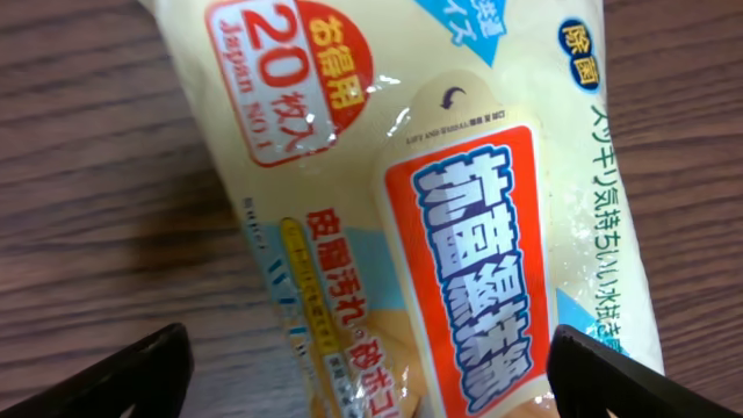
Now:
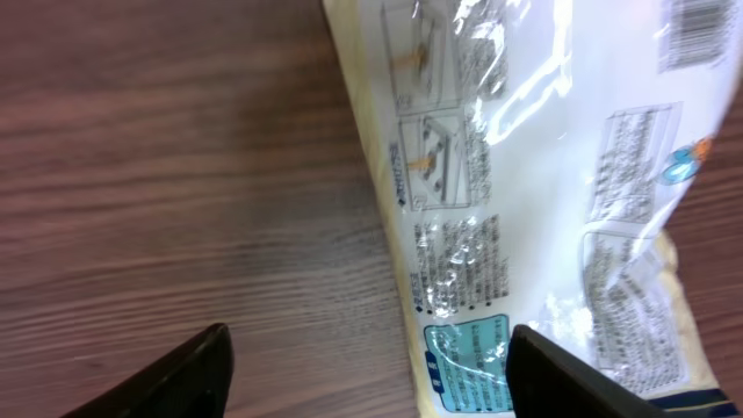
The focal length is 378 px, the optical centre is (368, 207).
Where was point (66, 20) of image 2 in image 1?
[18, 179]
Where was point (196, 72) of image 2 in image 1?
[164, 231]
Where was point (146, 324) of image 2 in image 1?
out of view
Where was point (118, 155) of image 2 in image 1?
[50, 326]
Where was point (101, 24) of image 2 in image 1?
[60, 184]
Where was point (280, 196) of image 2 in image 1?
[249, 365]
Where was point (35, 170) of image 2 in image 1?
out of view
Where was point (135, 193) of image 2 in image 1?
[63, 373]
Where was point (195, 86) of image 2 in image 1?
[160, 246]
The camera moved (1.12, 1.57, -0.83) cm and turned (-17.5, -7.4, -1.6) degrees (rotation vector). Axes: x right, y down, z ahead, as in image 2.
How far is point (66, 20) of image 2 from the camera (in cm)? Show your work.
In image 1: (18, 179)
Lens distortion: small
With the camera's turn undone = (18, 179) rotated by (17.5, 7.4, 1.6) degrees = (81, 57)
Disparity in y = 57 − 20 = 37 px
Pixels from centre = 57 − 207 = -150 px
Depth = (focal length × move down − pixels from centre × move ahead) / disparity = (378 × 1.57 − (-150) × (-0.83)) / 37 = (593.46 − 124.5) / 37 = 468.96 / 37 = 12.7 cm
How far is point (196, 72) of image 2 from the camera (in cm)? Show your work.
In image 1: (164, 231)
Lens distortion: small
With the camera's turn undone = (164, 231) rotated by (17.5, 7.4, 1.6) degrees = (220, 111)
Disparity in y = 111 − 72 = 39 px
Pixels from centre = 111 − 207 = -96 px
Depth = (focal length × move down − pixels from centre × move ahead) / disparity = (378 × 1.57 − (-96) × (-0.83)) / 39 = (593.46 − 79.68) / 39 = 513.78 / 39 = 13.2 cm
